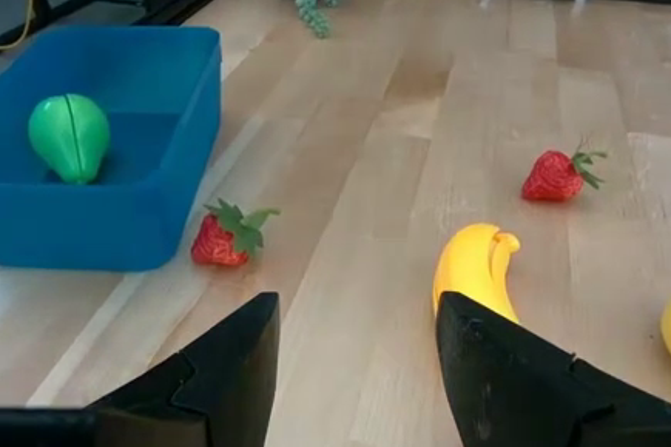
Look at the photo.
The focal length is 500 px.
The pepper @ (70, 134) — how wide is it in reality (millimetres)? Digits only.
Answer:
51
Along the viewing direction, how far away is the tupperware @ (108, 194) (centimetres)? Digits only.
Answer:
22.7
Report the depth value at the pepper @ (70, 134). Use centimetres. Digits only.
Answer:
30.9
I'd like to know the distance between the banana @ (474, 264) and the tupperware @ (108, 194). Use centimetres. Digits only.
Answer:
17.3
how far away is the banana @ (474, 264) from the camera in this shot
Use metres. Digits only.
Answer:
0.236
